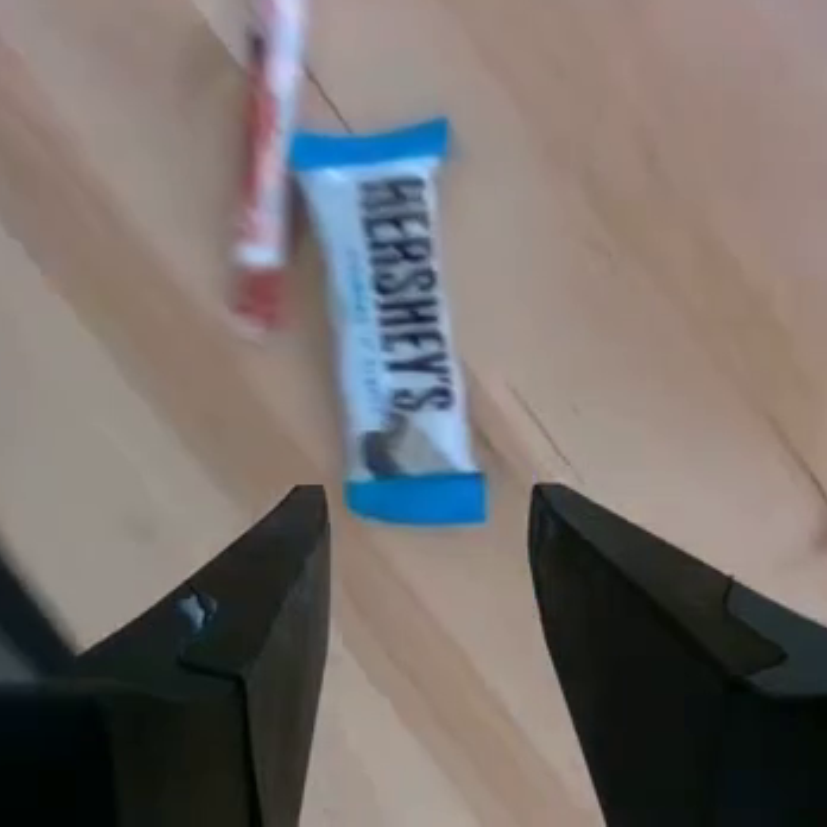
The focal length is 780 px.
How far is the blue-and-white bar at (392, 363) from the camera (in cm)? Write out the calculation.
True size ≈ 8.6 cm
Endpoints: (368, 134), (410, 524)
Apparent size = √((410 - 368)² + (524 - 134)²) = 392 px
Distance = focal length · true size / apparent size = 780 · 8.6 / 392 = 17.1 cm
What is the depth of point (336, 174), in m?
0.161
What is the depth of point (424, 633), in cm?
19.2
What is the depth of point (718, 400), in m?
0.164
